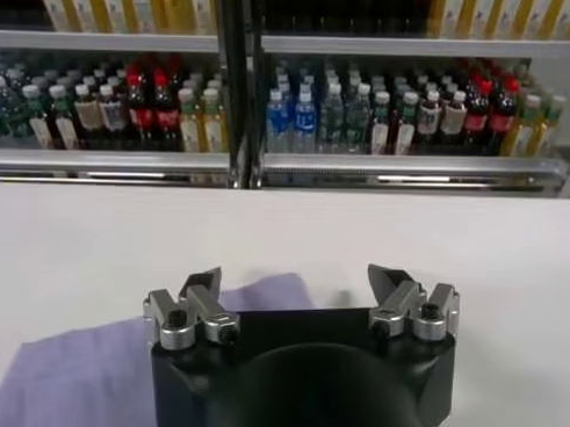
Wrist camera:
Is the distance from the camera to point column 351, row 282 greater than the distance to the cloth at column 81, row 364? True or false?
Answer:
true
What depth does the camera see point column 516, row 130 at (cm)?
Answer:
108.8 cm
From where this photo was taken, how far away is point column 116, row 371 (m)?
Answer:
0.192 m
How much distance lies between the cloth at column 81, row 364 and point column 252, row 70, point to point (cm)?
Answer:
87.1 cm
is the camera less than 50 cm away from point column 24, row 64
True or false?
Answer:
false
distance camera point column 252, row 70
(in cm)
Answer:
95.4 cm
